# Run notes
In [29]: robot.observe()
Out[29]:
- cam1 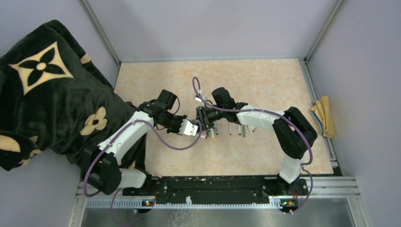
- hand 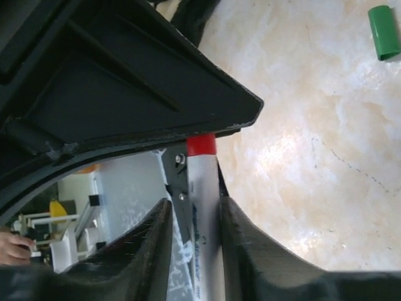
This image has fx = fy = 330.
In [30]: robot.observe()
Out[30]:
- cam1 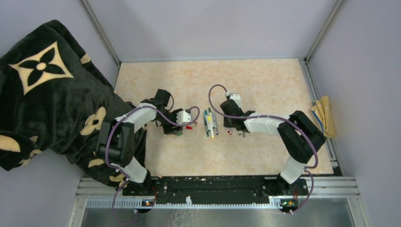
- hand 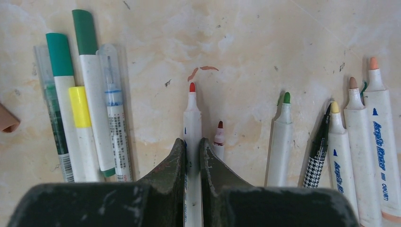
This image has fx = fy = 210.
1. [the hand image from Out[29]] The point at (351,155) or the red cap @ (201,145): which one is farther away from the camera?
The point at (351,155)
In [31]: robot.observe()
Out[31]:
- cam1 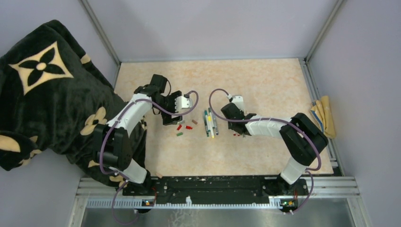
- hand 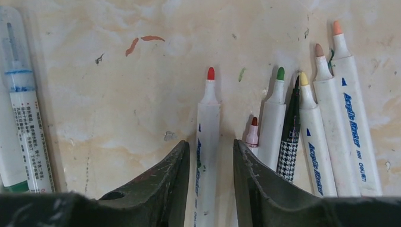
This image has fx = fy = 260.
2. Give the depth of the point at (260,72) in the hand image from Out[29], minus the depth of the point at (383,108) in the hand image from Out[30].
17 centimeters
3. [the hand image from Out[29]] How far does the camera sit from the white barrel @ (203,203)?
Approximately 14 centimeters
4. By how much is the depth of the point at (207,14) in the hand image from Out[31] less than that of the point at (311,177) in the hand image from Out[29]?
11 centimeters
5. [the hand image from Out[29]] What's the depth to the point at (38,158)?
Approximately 10 centimeters
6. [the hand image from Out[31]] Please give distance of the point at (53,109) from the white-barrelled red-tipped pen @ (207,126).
Approximately 9 centimeters
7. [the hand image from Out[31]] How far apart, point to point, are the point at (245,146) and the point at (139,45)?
Approximately 8 centimeters
